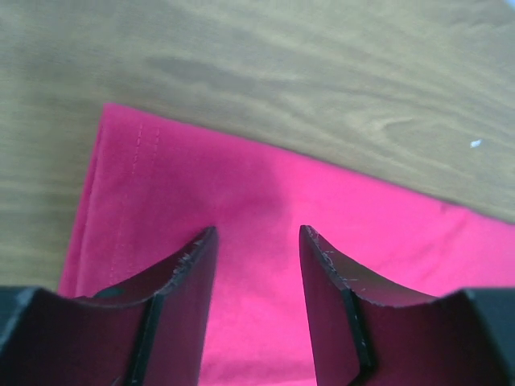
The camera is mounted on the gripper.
[request] Determine the left-right offset of the fabric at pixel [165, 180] from the fingertips. Give it in m. Number only. Count right as positive.
[reply] -0.04
